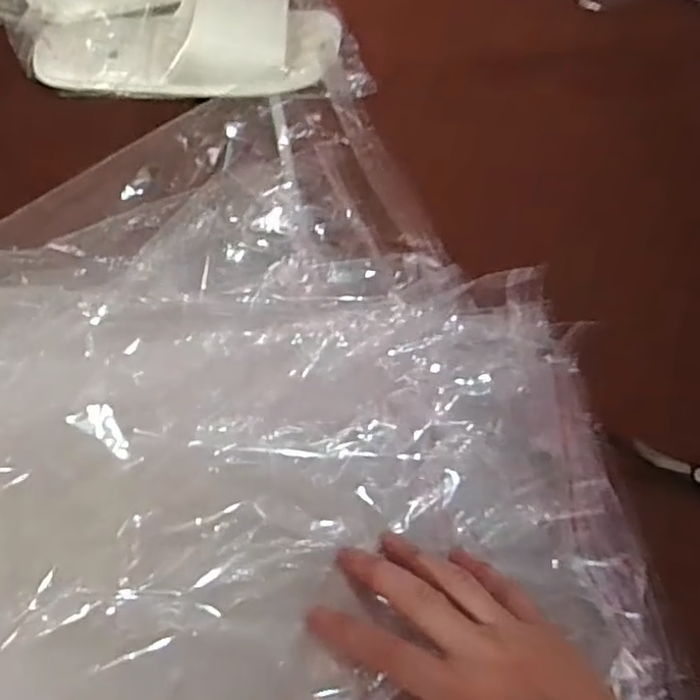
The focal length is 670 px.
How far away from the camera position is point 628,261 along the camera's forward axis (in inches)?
25.66

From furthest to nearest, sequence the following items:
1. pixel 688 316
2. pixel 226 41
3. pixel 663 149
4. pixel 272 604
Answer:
1. pixel 663 149
2. pixel 688 316
3. pixel 226 41
4. pixel 272 604

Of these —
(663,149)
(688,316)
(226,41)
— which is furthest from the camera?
(663,149)

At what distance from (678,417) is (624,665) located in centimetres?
26.7

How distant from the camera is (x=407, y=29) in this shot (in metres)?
0.609

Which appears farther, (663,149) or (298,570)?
(663,149)

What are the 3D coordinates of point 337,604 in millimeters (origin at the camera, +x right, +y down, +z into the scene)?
(-9, 136, 361)

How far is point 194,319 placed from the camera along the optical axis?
40.4 cm

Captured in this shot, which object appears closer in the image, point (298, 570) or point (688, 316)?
point (298, 570)

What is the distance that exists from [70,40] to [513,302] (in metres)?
0.402

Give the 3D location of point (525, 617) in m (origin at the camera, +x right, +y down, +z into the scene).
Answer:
(0.085, 0.135, 0.352)

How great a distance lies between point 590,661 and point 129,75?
1.675ft

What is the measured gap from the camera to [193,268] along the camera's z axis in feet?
1.351

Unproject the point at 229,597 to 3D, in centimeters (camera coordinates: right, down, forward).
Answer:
(-6.7, 13.2, 35.4)

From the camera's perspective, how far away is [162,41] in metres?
0.545

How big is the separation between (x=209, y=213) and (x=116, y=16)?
257 millimetres

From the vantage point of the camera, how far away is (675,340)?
1.934 feet

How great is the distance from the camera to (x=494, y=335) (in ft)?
1.425

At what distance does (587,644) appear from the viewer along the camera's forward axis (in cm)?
36.6

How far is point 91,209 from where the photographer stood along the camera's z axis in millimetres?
388

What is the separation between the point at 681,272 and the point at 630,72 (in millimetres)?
209

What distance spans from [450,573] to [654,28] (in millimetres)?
555
